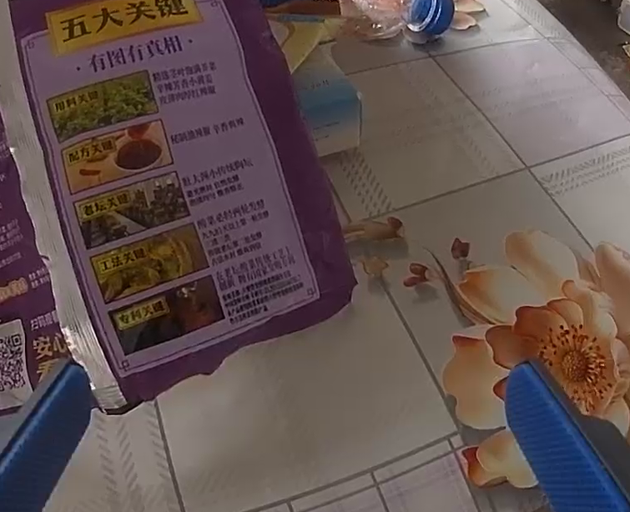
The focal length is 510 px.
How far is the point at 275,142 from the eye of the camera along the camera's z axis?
0.591ft

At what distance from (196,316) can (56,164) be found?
0.07 meters

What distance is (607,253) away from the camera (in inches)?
8.50

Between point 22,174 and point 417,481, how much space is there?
17.0cm

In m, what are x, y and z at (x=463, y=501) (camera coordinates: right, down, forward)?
(0.052, 0.086, 0.160)

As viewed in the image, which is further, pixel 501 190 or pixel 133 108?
pixel 501 190

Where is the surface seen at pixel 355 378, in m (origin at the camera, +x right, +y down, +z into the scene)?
(0.015, 0.046, 0.187)

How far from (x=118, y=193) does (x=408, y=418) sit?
0.13m

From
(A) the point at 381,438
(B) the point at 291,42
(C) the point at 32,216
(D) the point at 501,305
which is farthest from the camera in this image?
(B) the point at 291,42

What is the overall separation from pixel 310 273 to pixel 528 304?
0.09 metres

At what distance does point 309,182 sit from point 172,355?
0.256 ft

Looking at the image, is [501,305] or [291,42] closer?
[501,305]

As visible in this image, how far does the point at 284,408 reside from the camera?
180 millimetres

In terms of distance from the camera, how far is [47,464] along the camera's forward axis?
0.268 feet

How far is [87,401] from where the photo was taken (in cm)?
10.2

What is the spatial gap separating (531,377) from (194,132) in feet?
0.42

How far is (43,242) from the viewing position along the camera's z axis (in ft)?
0.49

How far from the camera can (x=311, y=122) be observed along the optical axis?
0.741 ft

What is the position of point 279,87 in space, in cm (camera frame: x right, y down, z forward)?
(-1.3, -6.2, 18.2)

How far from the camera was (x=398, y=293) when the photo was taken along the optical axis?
0.684 ft

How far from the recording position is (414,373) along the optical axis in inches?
7.38

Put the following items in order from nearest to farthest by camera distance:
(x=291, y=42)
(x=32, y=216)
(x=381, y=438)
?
(x=32, y=216), (x=381, y=438), (x=291, y=42)

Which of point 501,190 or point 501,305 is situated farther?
point 501,190
